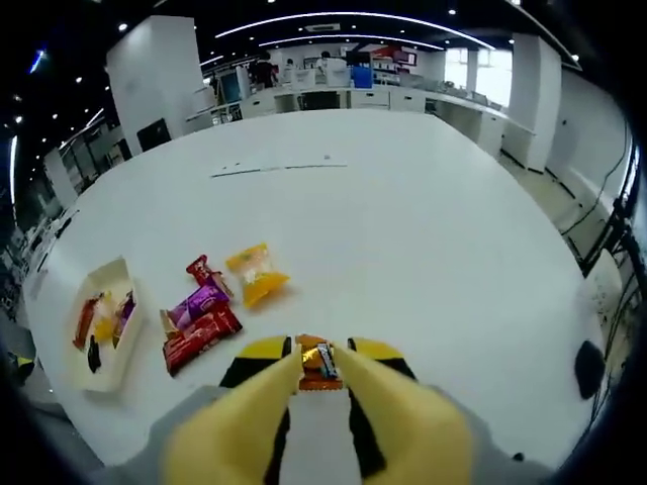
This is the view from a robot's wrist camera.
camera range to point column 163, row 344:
15.9 centimetres
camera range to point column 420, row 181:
32.2 centimetres
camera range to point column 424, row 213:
26.4 centimetres
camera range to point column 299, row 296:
19.6 centimetres
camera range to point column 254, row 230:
26.4 centimetres
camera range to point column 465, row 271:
19.5 centimetres
